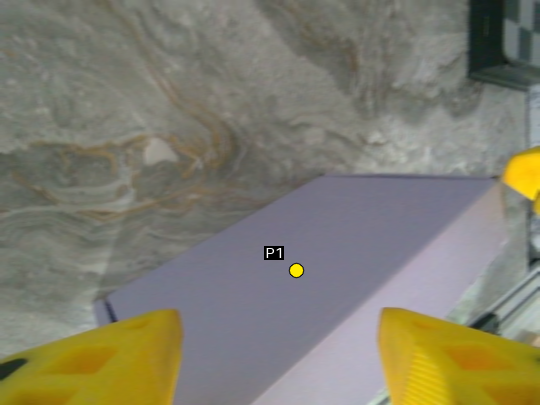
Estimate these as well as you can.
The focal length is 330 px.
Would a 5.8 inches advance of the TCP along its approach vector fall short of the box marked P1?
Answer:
No
